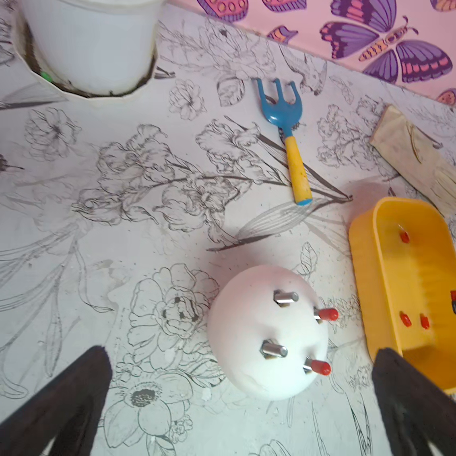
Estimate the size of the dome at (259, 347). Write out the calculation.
Actual size ≈ 11.0 cm
Endpoints: (229, 381), (314, 290)
Size in pixels = √((314 - 229)² + (381 - 290)²) = 125 px
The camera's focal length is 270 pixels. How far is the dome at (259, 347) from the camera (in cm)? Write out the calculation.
Distance = focal length · actual size / size in pixels = 270 · 11.0 / 125 = 23.8 cm
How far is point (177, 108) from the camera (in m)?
0.389
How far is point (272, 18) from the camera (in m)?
0.496
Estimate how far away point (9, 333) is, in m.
0.249
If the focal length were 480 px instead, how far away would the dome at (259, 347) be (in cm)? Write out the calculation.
Distance = focal length · actual size / size in pixels = 480 · 11.0 / 125 = 42.2 cm
